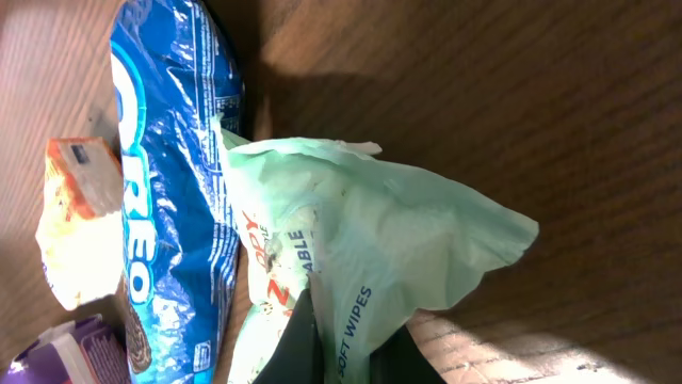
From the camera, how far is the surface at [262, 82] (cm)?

It's about 11 cm away.

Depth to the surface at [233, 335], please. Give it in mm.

Depth: 148 mm.

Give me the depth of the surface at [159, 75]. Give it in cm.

The surface at [159, 75] sits about 10 cm away.

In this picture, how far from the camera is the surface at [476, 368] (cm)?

It's about 9 cm away.

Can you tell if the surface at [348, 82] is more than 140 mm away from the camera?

No.

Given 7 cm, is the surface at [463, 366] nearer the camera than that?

No.

